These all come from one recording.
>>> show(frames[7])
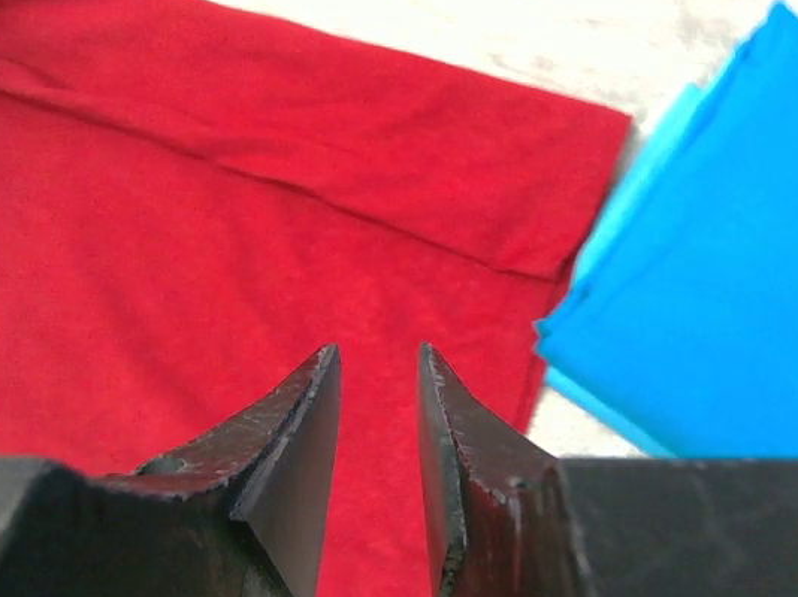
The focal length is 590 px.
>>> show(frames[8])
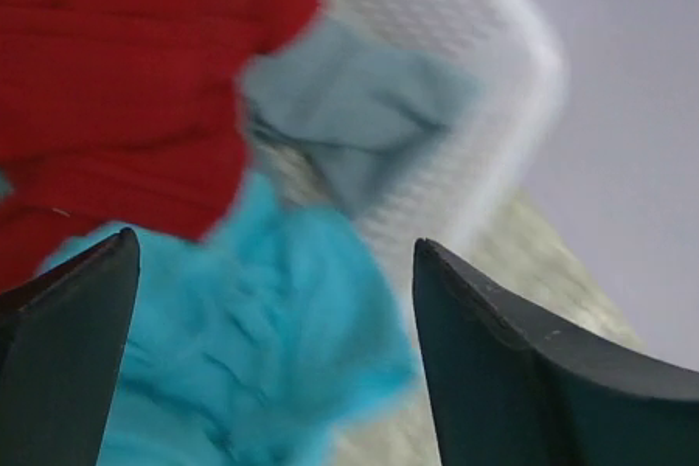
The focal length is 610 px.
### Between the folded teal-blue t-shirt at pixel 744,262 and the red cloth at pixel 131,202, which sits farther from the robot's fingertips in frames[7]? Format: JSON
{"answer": "red cloth"}

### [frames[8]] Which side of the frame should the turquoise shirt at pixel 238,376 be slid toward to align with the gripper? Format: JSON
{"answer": "right"}

